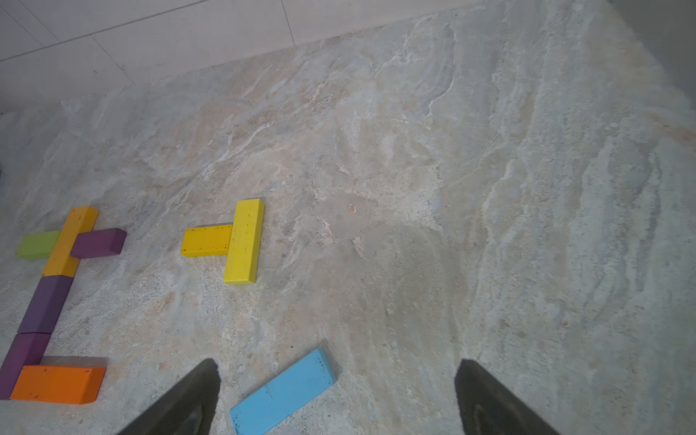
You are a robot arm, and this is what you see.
Identify the one nearer the gripper fingertips: the orange block at pixel (58, 384) or the amber block at pixel (72, 241). Use a full sentence.
Relative to the fingertips, the closer of the orange block at pixel (58, 384) and the amber block at pixel (72, 241) is the orange block.
How far are the pincers' tips from the purple block at pixel (98, 243)? Roughly is fine. Use a full sentence.
The distance from the fingertips to the purple block at pixel (98, 243) is 37 cm.
